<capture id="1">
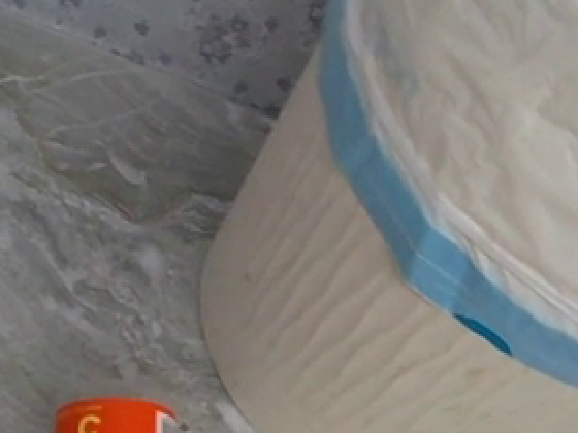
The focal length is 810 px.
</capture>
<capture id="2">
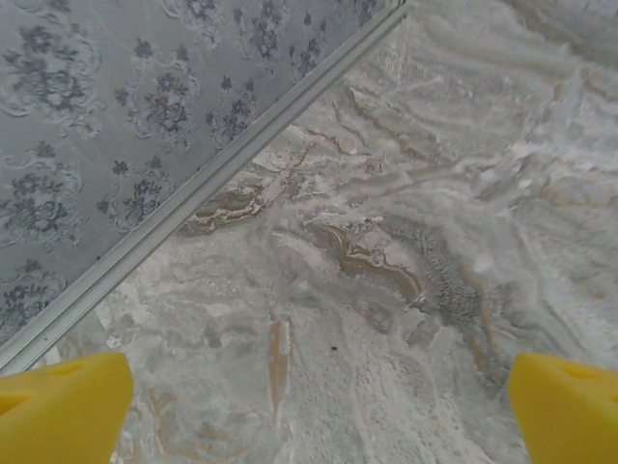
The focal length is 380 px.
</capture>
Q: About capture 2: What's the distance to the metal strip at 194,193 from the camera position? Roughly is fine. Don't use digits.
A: Thirty-two centimetres.
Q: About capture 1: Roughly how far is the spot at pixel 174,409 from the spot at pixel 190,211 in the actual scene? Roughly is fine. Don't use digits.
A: Fourteen centimetres.
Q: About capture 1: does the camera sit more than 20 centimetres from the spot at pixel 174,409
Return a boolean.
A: True
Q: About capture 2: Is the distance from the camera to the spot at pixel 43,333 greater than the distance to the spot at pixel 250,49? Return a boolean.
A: False
